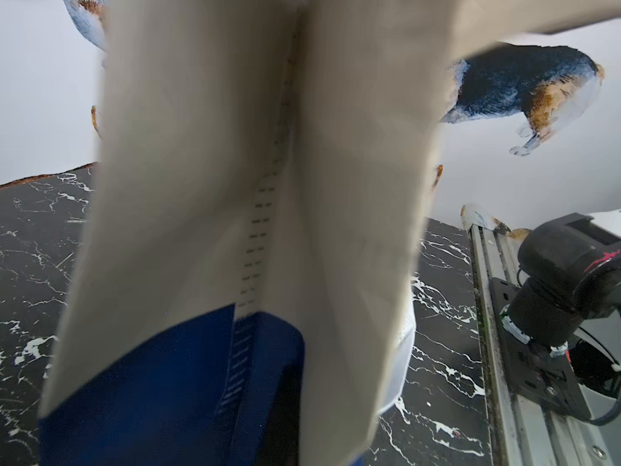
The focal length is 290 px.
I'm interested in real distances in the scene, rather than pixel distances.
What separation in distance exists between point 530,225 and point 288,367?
2.302 feet

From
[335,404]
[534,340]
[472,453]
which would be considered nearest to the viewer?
[335,404]

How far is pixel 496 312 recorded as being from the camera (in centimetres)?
40.5

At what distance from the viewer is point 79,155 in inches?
20.77

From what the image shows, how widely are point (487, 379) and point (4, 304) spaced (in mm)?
500

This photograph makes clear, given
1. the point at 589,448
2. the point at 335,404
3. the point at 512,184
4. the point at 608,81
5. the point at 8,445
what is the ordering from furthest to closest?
the point at 512,184 > the point at 608,81 > the point at 589,448 > the point at 8,445 > the point at 335,404

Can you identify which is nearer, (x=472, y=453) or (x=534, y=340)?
(x=472, y=453)

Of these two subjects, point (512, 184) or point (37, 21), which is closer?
point (37, 21)

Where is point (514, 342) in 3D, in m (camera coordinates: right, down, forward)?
(0.248, 0.124, 0.362)

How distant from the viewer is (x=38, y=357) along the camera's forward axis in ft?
0.789

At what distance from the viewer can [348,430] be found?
63mm

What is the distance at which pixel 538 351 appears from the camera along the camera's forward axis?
1.148ft

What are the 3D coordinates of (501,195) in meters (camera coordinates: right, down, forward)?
(0.396, -0.074, 0.605)

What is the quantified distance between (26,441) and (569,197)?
0.803 meters

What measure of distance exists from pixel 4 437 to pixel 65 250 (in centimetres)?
20.8

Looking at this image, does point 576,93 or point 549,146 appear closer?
point 576,93

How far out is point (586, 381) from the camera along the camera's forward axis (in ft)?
1.136

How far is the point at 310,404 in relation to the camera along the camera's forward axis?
0.236 ft

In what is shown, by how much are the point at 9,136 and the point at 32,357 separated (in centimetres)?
38.9

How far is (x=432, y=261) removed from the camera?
49.4cm

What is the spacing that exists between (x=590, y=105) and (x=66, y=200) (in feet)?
2.842

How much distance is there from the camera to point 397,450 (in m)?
0.245

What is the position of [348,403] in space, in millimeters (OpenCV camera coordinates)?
(8, 35, 64)
